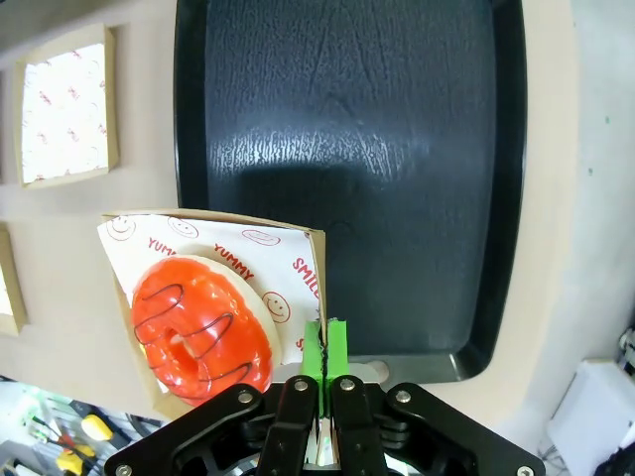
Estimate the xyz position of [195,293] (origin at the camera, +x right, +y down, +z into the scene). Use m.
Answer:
(-0.051, 0.020, 0.143)

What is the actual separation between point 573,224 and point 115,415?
1.57 metres

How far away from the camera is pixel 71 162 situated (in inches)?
11.93

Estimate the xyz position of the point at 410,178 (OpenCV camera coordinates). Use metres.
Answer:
(0.077, -0.057, 0.293)

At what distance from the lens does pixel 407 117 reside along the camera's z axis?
278mm

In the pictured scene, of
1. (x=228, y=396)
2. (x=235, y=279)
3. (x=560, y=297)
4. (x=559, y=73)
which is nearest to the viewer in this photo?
(x=228, y=396)

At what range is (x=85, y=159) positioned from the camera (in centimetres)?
30.2

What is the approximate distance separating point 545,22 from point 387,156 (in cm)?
21.4

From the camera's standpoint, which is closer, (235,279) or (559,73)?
(235,279)

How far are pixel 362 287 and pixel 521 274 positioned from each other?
0.534ft

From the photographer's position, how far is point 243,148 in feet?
0.95

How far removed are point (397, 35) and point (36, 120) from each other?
37.5 cm

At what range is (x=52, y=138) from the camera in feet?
0.97

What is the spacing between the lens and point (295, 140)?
0.29 meters

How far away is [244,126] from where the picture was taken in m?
0.28

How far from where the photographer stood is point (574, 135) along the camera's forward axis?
0.28m

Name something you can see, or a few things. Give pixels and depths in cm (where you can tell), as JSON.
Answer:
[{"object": "red donut", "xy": [202, 332], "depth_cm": 14.4}, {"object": "donut box", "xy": [248, 214]}]

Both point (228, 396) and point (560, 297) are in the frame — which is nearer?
point (228, 396)
